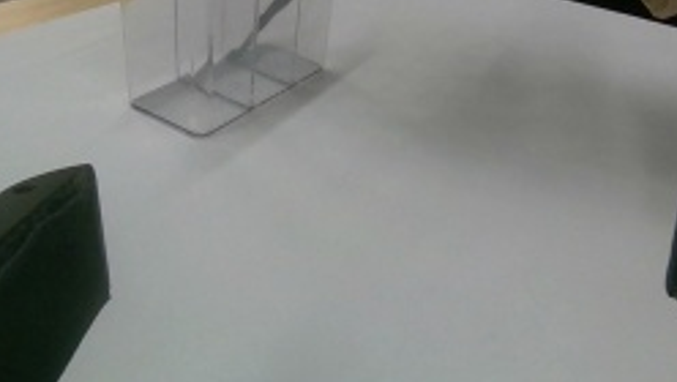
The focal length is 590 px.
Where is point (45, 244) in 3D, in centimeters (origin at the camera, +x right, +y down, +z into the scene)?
(-3.6, 0.6, 7.2)

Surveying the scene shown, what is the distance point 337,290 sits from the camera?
24.0cm

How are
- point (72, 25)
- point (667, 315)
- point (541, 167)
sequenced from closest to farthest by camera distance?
point (667, 315)
point (541, 167)
point (72, 25)

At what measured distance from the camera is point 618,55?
0.490 m

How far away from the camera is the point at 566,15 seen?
0.562m

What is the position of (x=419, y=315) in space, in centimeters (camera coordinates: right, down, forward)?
(3.1, 4.8, 23.6)

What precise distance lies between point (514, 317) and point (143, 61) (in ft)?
0.728

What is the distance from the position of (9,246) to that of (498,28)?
0.497 m

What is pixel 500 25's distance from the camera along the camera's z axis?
0.512 meters

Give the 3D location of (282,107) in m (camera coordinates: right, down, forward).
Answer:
(-0.034, -0.050, 0.352)

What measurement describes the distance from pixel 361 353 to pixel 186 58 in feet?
0.556

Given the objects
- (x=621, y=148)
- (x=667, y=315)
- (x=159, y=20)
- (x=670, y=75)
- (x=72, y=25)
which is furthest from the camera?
(x=670, y=75)

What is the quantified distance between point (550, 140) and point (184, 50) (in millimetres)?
221

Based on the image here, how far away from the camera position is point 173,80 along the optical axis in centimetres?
30.5

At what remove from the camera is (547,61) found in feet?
1.510

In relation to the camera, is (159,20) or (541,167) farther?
(541,167)

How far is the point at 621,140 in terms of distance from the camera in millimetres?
372

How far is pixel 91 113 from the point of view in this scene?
32.0 cm

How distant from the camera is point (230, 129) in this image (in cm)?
32.6

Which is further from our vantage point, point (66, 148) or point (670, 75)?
point (670, 75)

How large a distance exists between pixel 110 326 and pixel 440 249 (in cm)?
14.1

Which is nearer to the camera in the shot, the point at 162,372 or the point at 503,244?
the point at 162,372

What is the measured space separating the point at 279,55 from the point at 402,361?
198 millimetres
